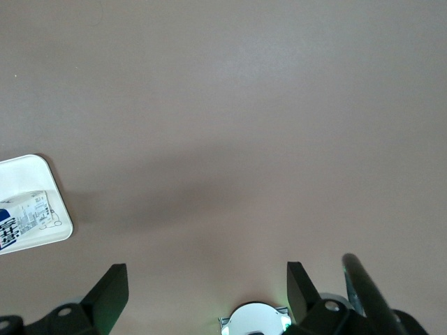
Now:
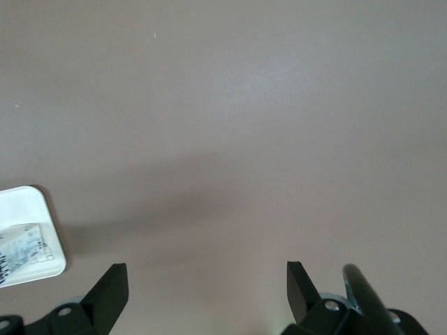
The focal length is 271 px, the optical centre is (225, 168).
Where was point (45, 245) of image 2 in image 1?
[52, 211]
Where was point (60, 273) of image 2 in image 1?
[67, 237]
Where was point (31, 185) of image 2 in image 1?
[36, 154]
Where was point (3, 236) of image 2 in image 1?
[11, 201]
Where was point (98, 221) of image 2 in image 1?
[101, 188]
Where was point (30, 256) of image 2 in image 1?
[38, 220]
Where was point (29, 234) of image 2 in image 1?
[36, 199]
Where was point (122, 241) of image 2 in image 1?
[124, 206]
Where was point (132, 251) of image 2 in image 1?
[134, 216]
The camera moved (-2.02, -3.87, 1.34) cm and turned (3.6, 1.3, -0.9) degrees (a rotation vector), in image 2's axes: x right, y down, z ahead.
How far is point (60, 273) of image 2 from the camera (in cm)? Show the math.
Match in image 1: (67, 237)
Lens distortion: small
With the camera's turn undone = (67, 237) rotated by (-3.6, -1.3, 0.9) degrees = (54, 254)
Shift in y = 254 - 273 = -19 px
Pixels from centre = 254 - 168 = 86 px
Depth = (focal length · move down - pixels from centre · move ahead) / shift = (271 · (-3.87) - 86 · 1.34) / (-19) = (-1048.77 - 115.24) / (-19) = -1164.01 / (-19) = 61.3 cm
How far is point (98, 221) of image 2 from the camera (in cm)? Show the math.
Match in image 1: (101, 188)
Lens distortion: small
With the camera's turn undone = (101, 188) rotated by (-3.6, -1.3, 0.9) degrees = (92, 203)
Shift in y = 203 - 221 = -18 px
Pixels from centre = 203 - 168 = 35 px
Depth = (focal length · move down - pixels from centre · move ahead) / shift = (271 · (-3.87) - 35 · 1.34) / (-18) = (-1048.77 - 46.9) / (-18) = -1095.67 / (-18) = 60.9 cm
